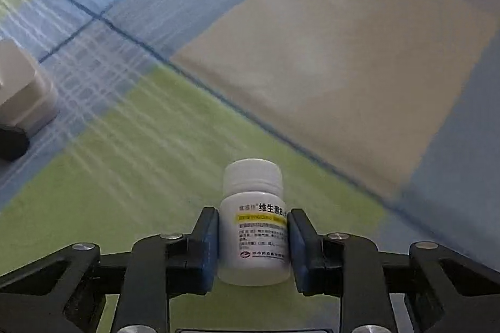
Quick one: in the image, is the small white pill bottle right of the adapter or left of it?
A) left
B) right
Answer: B) right
hey, quick one: if someone slid the small white pill bottle over to the adapter, would it be getting closer to the camera or farther from it?
A) closer
B) farther
Answer: B) farther
For the small white pill bottle to reach the adapter, which vertical direction in the image does it need to move?
A) up
B) down
Answer: A) up
In this gripper camera view, is the small white pill bottle too wide to fit between fingers that open to 1 centimetre?
A) No
B) Yes
Answer: B) Yes
